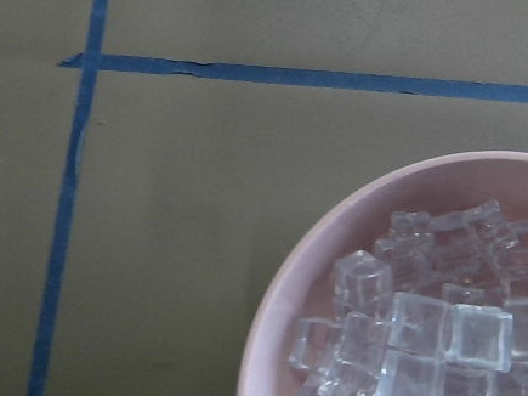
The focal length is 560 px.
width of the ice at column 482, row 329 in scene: 2.6 centimeters
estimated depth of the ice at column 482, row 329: 24.7 centimeters
